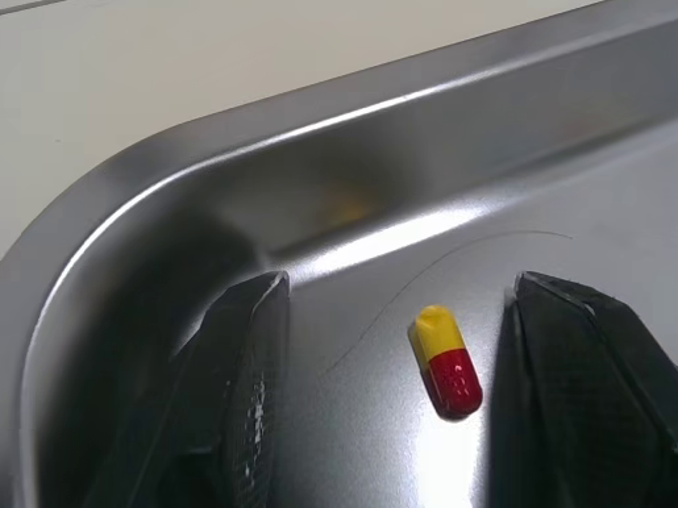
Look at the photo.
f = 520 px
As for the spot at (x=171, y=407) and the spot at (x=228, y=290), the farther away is the spot at (x=228, y=290).
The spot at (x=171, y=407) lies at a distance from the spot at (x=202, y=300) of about 1.5 in.
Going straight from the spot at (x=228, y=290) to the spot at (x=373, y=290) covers 1.1 in.
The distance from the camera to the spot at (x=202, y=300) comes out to 3.9 in.
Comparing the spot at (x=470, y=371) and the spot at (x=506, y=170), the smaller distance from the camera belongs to the spot at (x=470, y=371).
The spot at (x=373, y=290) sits 4.0 in from the camera.
